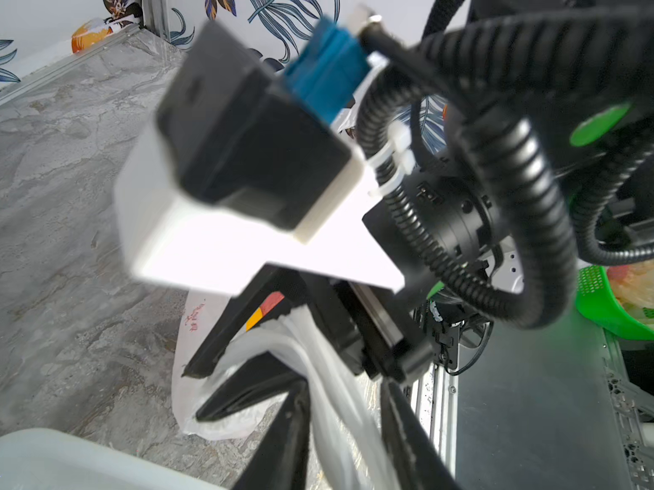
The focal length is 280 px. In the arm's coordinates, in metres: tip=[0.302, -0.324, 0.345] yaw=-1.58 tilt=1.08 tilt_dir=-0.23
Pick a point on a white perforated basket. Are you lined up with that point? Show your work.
White perforated basket: pixel (38, 466)
Where the gripper would land if lowered straight down: (246, 422)
Error right in the image ≈ -0.159 m
Error up in the image ≈ -0.030 m
Image right, in the arm's axes = (cos(yaw), sin(yaw)) = (cos(-1.58), sin(-1.58)) = (-0.009, -1.000)
Image up, in the arm's axes = (-sin(yaw), cos(yaw)) = (1.000, -0.009)
Move = error right * image right + error up * image up = -0.159 * (-0.009, -1.000) + (-0.030) * (1.000, -0.009) = (-0.029, 0.159) m
Goal = tip + move = (0.302, -0.324) + (-0.029, 0.159) = (0.273, -0.165) m
Length of the move = sqrt((-0.029)^2 + 0.159^2) = 0.162 m
Lined up (within 0.02 m)? 0.162 >= 0.02, so no
